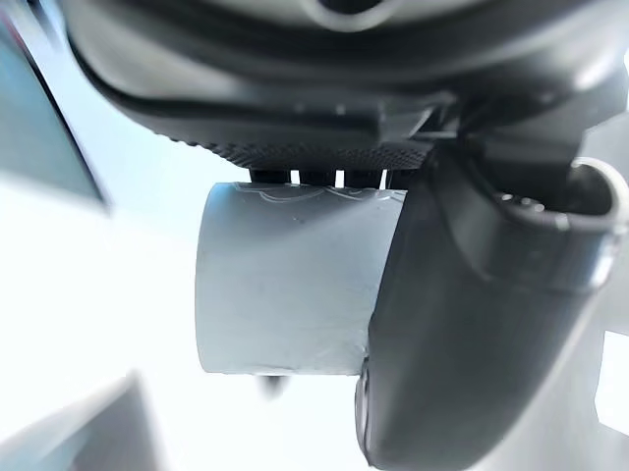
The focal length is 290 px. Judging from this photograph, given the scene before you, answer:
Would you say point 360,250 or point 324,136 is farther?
point 360,250

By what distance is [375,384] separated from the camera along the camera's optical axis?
73mm

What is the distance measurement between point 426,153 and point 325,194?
0.121 feet

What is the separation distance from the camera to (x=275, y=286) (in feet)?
0.267

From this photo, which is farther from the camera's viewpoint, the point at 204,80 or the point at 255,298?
the point at 255,298

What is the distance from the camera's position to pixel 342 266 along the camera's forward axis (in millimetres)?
81

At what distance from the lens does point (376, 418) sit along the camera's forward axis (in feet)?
0.244

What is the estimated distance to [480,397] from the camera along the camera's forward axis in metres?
0.058

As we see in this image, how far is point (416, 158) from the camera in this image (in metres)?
0.065

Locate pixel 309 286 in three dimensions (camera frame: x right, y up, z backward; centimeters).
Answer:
(-0.5, -1.0, -8.1)

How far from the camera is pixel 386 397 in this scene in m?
0.070

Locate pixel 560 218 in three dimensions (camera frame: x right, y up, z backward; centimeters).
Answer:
(3.2, 0.4, -4.1)

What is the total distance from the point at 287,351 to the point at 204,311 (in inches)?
1.03

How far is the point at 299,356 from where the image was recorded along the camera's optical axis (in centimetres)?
8.3

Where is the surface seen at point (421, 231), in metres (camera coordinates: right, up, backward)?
(0.017, 0.004, -0.055)

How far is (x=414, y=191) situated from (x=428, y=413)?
0.047 meters

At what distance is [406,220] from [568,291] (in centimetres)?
2.9

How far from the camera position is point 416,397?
63 millimetres

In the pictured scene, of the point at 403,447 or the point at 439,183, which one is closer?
the point at 439,183

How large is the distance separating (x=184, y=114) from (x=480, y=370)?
2.79 inches
